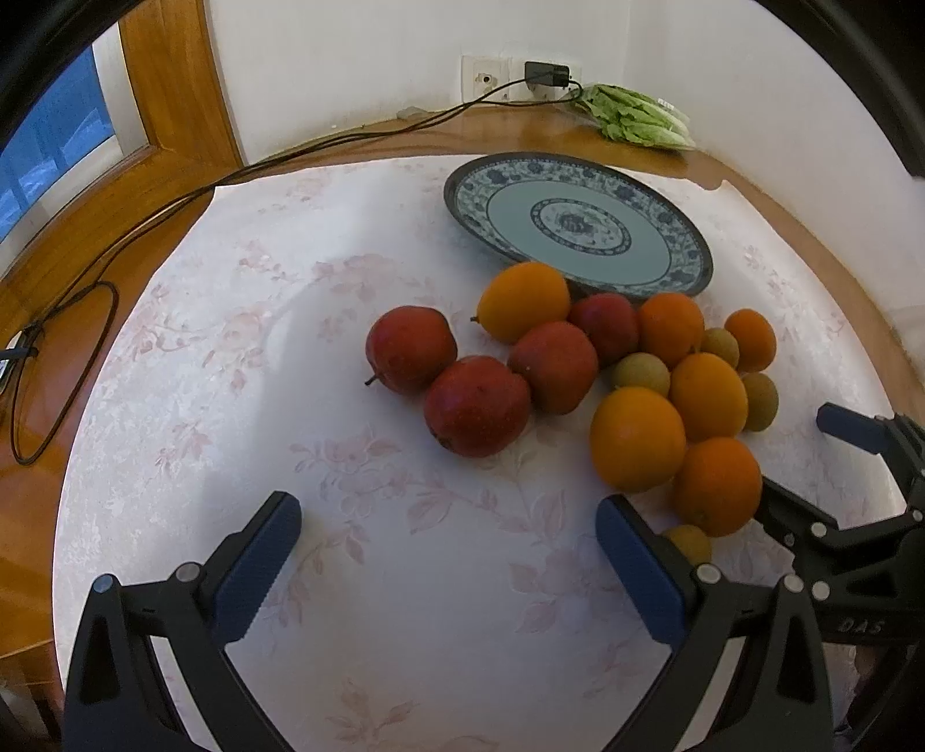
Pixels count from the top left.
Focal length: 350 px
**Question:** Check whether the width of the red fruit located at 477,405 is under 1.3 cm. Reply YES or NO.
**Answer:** NO.

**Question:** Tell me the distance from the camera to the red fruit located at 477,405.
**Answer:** I'd estimate 10.1 cm.

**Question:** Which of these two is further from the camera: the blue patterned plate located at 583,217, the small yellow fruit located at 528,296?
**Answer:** The blue patterned plate.

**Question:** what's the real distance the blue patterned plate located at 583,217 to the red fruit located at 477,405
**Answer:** Looks like 17.4 cm.

